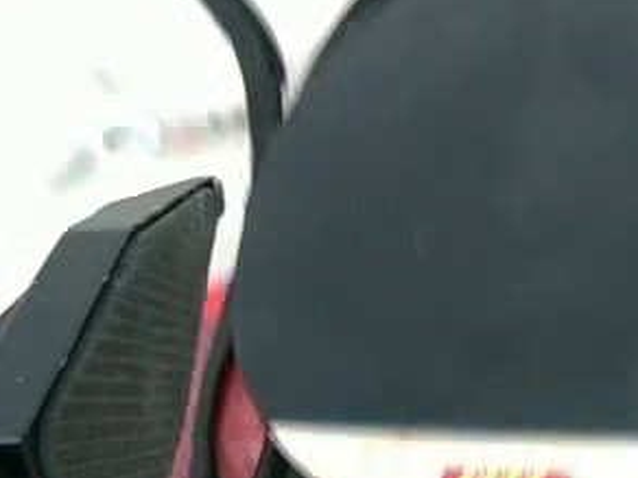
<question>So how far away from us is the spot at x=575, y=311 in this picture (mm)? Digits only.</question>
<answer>216</answer>
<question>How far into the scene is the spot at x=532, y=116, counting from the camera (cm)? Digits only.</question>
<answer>24.2</answer>
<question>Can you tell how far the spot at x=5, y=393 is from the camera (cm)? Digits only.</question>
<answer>6.7</answer>
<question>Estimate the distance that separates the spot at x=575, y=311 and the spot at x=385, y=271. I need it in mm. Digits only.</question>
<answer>53</answer>
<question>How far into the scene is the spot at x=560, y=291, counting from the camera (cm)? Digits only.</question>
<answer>22.0</answer>
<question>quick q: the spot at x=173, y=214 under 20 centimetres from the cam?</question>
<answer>Yes.</answer>
